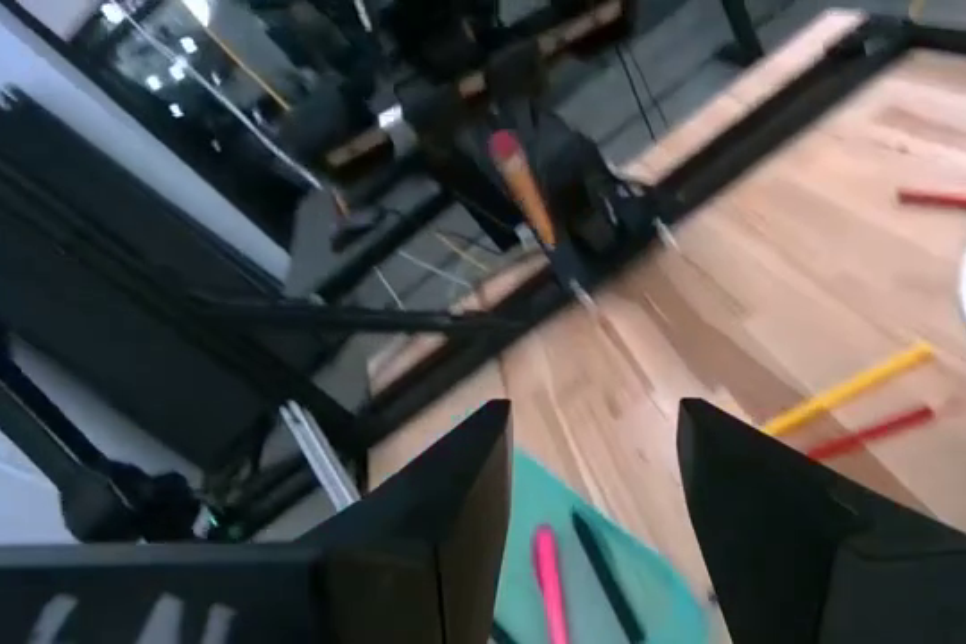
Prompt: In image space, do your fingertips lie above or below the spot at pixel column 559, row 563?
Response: Above.

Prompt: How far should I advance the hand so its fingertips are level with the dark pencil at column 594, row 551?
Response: Around 23.0 cm.

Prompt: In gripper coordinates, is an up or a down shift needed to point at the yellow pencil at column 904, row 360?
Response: Down.

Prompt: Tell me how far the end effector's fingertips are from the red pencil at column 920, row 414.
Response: Around 32.7 cm.

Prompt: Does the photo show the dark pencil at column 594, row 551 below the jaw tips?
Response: Yes.

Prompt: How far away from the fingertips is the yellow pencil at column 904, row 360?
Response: Around 35.1 cm.

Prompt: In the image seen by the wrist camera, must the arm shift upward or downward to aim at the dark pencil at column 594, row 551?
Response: Down.

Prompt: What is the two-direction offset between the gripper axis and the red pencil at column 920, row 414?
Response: Right: 21.7 cm, then down: 11.9 cm.

